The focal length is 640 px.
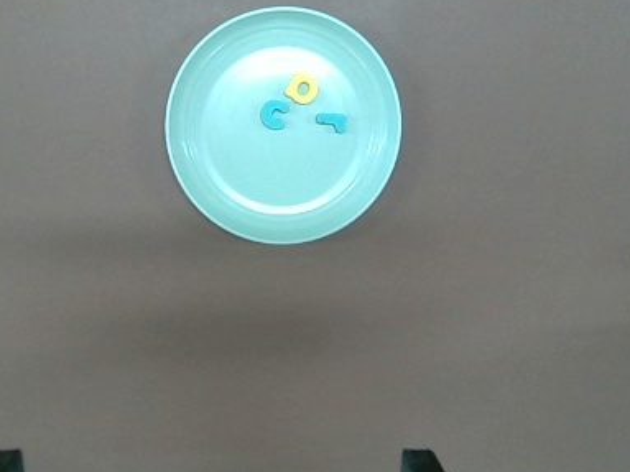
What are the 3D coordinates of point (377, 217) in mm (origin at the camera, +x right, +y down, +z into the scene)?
(55, -16, 581)

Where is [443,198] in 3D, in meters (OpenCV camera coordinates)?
(0.114, -0.034, 0.584)

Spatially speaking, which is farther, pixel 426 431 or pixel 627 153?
pixel 426 431

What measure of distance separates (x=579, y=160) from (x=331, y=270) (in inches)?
9.54

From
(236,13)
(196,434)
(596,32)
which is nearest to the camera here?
(236,13)

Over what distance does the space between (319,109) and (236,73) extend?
0.08 m

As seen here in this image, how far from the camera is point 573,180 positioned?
593mm

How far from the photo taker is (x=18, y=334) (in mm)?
569

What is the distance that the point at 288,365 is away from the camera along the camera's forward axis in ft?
1.98

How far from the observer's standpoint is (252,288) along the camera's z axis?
583 millimetres

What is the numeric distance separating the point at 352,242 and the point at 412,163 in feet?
0.29

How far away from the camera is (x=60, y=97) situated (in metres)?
0.53

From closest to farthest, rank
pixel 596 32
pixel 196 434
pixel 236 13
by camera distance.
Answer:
1. pixel 236 13
2. pixel 596 32
3. pixel 196 434

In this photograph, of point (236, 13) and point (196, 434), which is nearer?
point (236, 13)

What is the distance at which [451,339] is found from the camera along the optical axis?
2.016 ft

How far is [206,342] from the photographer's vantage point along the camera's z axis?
0.59m

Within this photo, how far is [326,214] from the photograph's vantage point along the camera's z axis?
55.9 centimetres

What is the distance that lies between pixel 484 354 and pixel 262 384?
0.21m

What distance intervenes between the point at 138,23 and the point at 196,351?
29.7 cm

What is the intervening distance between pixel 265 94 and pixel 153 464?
368 millimetres

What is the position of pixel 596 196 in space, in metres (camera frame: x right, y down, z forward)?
(0.253, -0.036, 0.599)

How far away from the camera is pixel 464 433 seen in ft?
2.09
